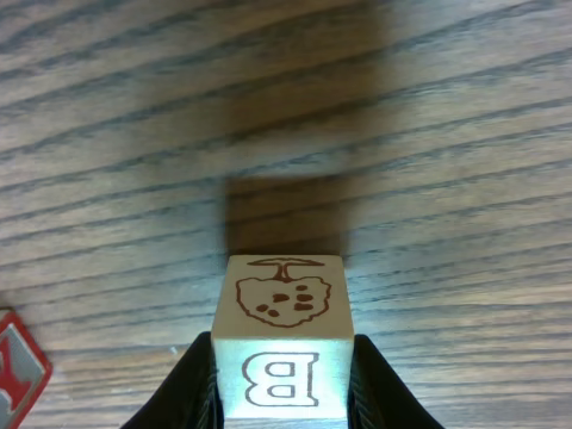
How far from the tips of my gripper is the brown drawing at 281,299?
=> About 1.6 cm from the brown drawing at 281,299.
